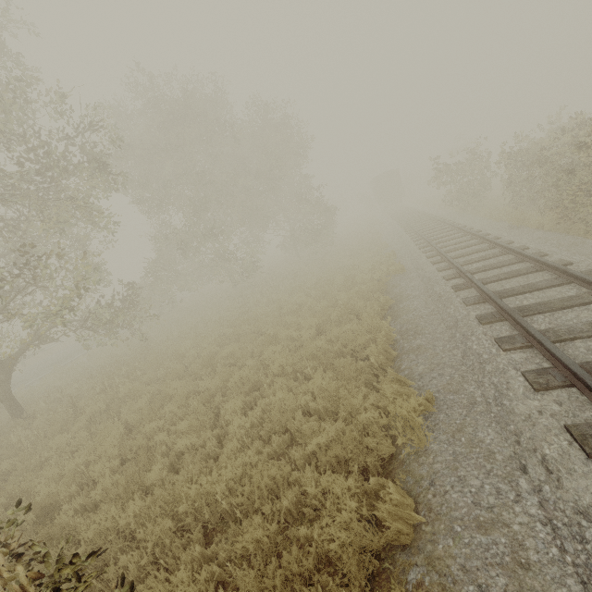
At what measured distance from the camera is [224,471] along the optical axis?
181 inches

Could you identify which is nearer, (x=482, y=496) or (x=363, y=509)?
(x=482, y=496)

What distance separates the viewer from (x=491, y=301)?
632 cm

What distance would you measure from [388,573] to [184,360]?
9.80m

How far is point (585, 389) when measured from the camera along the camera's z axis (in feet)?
11.5

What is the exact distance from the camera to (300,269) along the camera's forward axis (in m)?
19.7

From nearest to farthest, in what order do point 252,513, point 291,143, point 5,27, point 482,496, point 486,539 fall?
point 486,539 < point 482,496 < point 252,513 < point 5,27 < point 291,143

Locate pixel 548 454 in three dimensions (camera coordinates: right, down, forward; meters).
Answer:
(2.60, 1.64, 3.06)

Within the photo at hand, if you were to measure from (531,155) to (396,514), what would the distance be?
16783 mm

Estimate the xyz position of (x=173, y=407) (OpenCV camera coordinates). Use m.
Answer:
(-3.10, 2.82, 7.49)

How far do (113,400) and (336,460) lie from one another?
334 inches

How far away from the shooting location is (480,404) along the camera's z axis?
4125 mm

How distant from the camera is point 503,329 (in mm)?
5340

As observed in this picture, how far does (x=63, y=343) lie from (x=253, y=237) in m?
21.3

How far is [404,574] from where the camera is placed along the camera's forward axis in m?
2.90

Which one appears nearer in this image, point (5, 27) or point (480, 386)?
point (480, 386)

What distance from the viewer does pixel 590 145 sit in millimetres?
8461

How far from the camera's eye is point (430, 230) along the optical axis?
54.7 feet

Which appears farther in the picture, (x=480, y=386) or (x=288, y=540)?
(x=480, y=386)

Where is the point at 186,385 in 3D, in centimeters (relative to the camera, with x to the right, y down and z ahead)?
(-325, 264, 877)

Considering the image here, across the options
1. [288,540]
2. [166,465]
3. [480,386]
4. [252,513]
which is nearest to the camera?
[288,540]

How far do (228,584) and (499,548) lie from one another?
3.08 m
